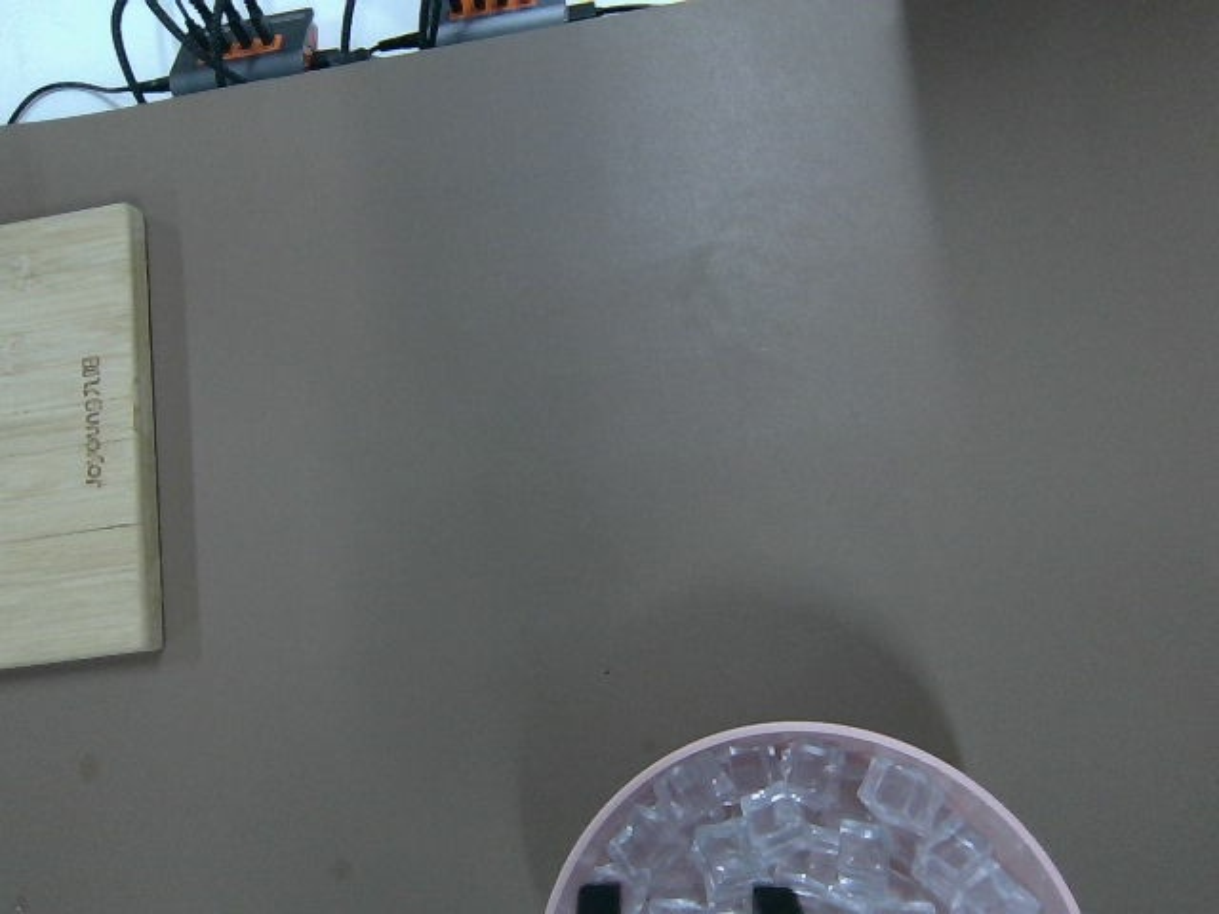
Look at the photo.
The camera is 17.0 inches above the table.
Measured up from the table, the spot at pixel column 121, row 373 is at 0.6 inches.
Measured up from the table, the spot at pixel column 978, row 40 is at 0.0 inches.
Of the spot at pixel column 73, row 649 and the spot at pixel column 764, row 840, the spot at pixel column 73, row 649 is lower.
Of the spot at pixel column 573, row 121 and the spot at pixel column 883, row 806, the spot at pixel column 883, row 806 is higher.
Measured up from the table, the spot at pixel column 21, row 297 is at 0.7 inches.
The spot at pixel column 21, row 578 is 0.6 inches above the table.
